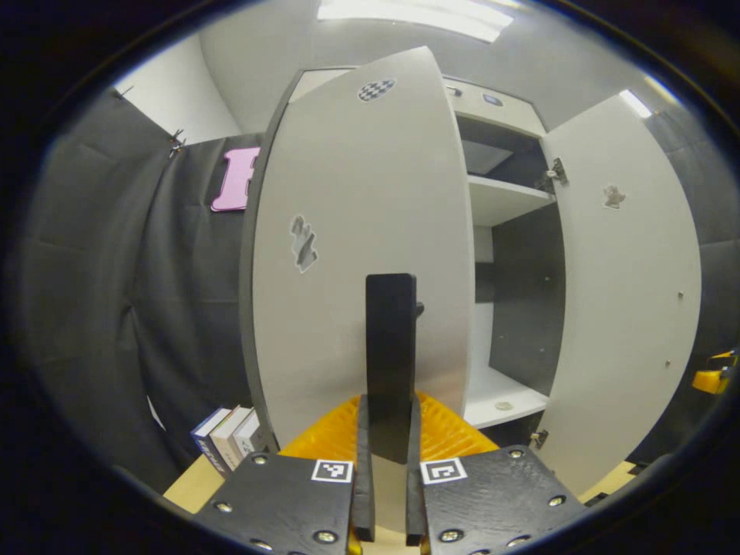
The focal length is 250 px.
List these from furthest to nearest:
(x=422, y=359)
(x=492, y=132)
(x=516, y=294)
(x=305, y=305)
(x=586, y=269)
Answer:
(x=516, y=294)
(x=492, y=132)
(x=586, y=269)
(x=305, y=305)
(x=422, y=359)

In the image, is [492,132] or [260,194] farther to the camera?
[492,132]

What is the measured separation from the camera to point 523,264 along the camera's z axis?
0.47 meters

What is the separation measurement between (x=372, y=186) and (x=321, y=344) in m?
0.15

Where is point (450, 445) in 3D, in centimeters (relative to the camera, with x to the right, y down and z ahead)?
(3.3, 8.0, 7.6)

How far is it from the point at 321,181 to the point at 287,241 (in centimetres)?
7.1

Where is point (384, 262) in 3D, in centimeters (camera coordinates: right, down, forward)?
(1.0, -1.2, 17.7)

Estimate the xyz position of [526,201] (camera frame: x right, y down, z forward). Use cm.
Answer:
(29.4, -16.7, 38.1)

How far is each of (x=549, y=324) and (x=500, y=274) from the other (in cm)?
20.8

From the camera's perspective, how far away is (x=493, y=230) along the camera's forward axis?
0.57 meters

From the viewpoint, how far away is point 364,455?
0.08 m

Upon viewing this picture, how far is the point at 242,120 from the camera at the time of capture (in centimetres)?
167.0

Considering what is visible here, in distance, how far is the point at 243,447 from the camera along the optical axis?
0.34m

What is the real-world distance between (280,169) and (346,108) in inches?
4.19

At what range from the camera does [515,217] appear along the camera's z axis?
0.48m

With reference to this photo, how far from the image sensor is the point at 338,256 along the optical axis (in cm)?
19.3

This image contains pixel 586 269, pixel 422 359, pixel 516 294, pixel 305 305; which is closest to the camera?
pixel 422 359

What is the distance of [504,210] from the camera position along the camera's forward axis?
44.6 centimetres

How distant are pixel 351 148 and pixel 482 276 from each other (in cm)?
49.6

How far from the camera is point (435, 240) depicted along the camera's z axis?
0.16 meters

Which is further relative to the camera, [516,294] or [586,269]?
[516,294]

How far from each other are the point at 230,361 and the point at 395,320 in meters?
0.91

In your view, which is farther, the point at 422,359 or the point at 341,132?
the point at 341,132
